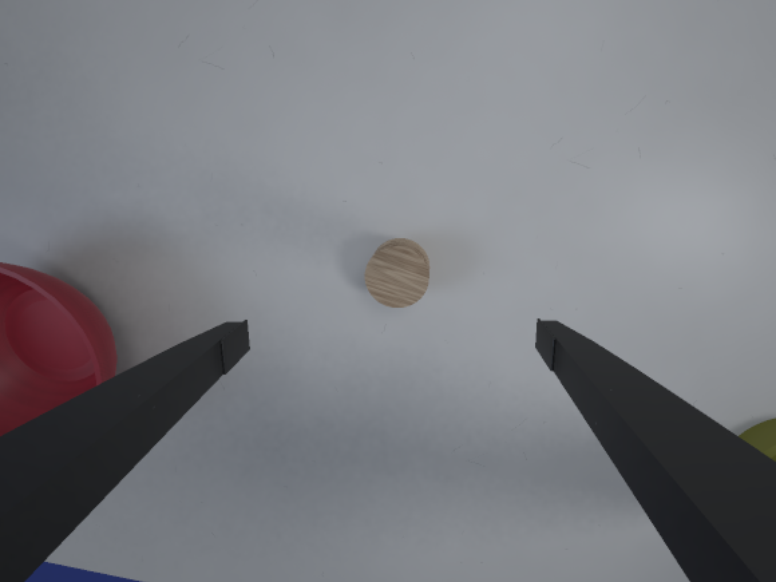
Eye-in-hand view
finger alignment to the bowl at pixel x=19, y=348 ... Left 260 mm and down 56 mm.
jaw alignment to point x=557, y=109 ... Right 89 mm and up 96 mm.
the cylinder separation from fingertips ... 74 mm.
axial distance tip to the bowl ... 105 mm.
